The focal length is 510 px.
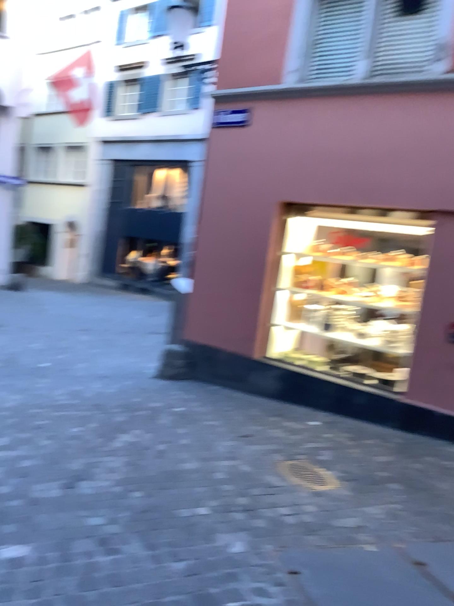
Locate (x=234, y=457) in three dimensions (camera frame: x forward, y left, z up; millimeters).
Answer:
(3742, -59, -1182)

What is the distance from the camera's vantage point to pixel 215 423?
4543 millimetres

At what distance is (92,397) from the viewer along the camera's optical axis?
4949 mm

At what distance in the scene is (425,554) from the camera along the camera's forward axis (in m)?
2.61

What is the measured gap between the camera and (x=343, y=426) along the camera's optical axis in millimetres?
4906

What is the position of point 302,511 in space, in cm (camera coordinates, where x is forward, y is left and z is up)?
(295, -44, -125)

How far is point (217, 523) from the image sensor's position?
269cm

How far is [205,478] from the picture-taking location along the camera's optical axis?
329cm

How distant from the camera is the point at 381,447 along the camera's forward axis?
4.34 meters

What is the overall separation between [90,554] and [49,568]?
0.61 ft

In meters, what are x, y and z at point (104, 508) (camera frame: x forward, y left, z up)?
(2.72, 0.65, -1.14)

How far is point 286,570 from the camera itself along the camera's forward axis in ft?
7.64

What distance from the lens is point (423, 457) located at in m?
4.21

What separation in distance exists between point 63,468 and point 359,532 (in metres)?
1.82
